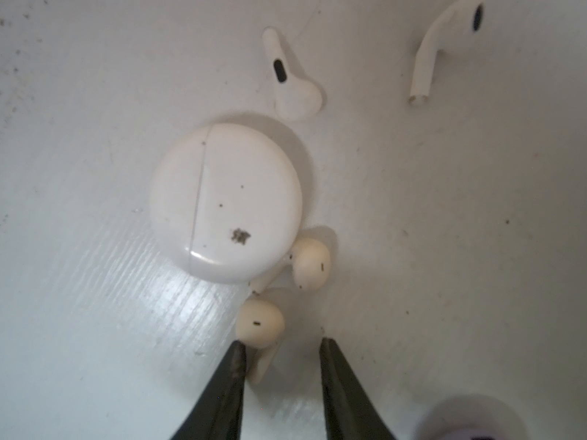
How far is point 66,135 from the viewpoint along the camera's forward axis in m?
0.086

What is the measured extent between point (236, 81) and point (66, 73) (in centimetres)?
6.1

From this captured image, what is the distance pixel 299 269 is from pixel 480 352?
82mm

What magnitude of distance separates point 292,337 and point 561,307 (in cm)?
10.8

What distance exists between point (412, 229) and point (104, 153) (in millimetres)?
119

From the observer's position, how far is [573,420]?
10.8 cm

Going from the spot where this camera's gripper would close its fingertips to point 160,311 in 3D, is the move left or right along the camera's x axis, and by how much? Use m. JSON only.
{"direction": "left", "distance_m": 0.047}

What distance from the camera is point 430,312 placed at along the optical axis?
102 mm

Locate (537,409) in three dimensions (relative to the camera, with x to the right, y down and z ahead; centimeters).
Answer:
(10.0, 7.3, 10.7)

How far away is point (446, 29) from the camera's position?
0.085 meters

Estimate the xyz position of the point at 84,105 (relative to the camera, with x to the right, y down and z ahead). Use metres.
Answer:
(-0.076, -0.039, 0.086)

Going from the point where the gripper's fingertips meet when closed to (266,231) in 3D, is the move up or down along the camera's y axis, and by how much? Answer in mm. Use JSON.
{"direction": "up", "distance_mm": 45}

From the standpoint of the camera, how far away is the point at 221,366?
0.077 metres

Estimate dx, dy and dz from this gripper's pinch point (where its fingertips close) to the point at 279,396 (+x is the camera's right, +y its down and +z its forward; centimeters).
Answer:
(-0.1, 1.9, 0.7)

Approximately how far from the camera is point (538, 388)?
0.349ft

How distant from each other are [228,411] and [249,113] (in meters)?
0.088

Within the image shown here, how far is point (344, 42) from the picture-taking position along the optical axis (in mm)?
90

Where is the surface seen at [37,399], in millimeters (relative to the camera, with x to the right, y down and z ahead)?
(-100, 65, 94)

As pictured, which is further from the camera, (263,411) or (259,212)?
(263,411)

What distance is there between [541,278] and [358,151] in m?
0.087

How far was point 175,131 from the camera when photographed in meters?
0.088

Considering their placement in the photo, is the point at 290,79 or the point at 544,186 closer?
the point at 290,79

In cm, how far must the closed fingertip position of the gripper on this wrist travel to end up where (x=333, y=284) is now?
3.2

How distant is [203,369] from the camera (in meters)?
0.099
